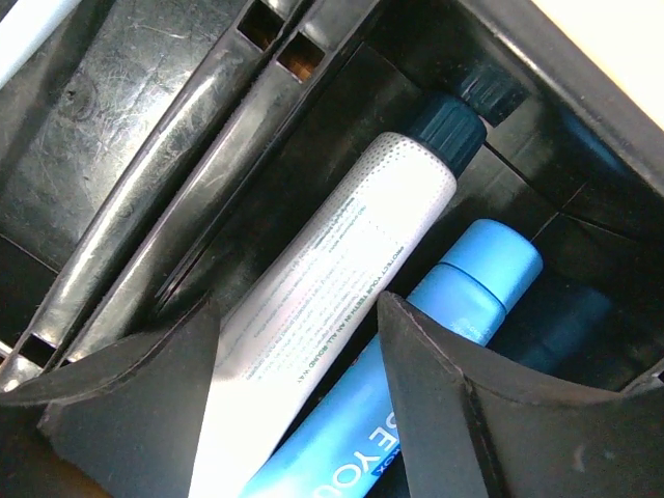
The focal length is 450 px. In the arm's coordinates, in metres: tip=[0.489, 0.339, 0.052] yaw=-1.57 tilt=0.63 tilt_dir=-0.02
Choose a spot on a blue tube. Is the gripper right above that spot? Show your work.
Blue tube: pixel (339, 450)
Spot straight below the gripper: (285, 300)
Error right in the image ≈ 0.017 m
Error up in the image ≈ -0.044 m
Image right, in the arm's axes = (cos(yaw), sin(yaw)) = (cos(-1.57), sin(-1.57)) = (0.001, -1.000)
Image up, in the arm's axes = (-sin(yaw), cos(yaw)) = (1.000, 0.001)
Move = error right · image right + error up · image up = 0.017 · (0.001, -1.000) + (-0.044) · (1.000, 0.001) = (-0.044, -0.017) m
Target = tip + move = (0.489, 0.339) + (-0.044, -0.017) = (0.445, 0.322) m
Distance to move = √((-0.044)² + (-0.017)²) = 0.047 m
Lined up (within 0.02 m)? 0.047 ≥ 0.02, so no
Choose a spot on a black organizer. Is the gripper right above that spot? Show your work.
Black organizer: pixel (617, 327)
Spot straight below the gripper: (285, 300)
Error right in the image ≈ 0.094 m
Error up in the image ≈ 0.001 m
Image right, in the arm's axes = (cos(yaw), sin(yaw)) = (cos(-1.57), sin(-1.57)) = (0.001, -1.000)
Image up, in the arm's axes = (-sin(yaw), cos(yaw)) = (1.000, 0.001)
Move = error right · image right + error up · image up = 0.094 · (0.001, -1.000) + 0.001 · (1.000, 0.001) = (0.001, -0.094) m
Target = tip + move = (0.489, 0.339) + (0.001, -0.094) = (0.490, 0.245) m
Distance to move = √(0.001² + (-0.094)²) = 0.094 m
Lined up (within 0.02 m)? 0.094 ≥ 0.02, so no
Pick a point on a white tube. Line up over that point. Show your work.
White tube: pixel (16, 26)
Spot straight below the gripper: (285, 300)
Error right in the image ≈ -0.077 m
Error up in the image ≈ 0.086 m
Image right, in the arm's axes = (cos(yaw), sin(yaw)) = (cos(-1.57), sin(-1.57)) = (0.001, -1.000)
Image up, in the arm's axes = (-sin(yaw), cos(yaw)) = (1.000, 0.001)
Move = error right · image right + error up · image up = -0.077 · (0.001, -1.000) + 0.086 · (1.000, 0.001) = (0.086, 0.077) m
Target = tip + move = (0.489, 0.339) + (0.086, 0.077) = (0.575, 0.416) m
Distance to move = √(0.086² + 0.077²) = 0.115 m
Lined up to begin with (within 0.02 m)? 0.115 ≥ 0.02, so no
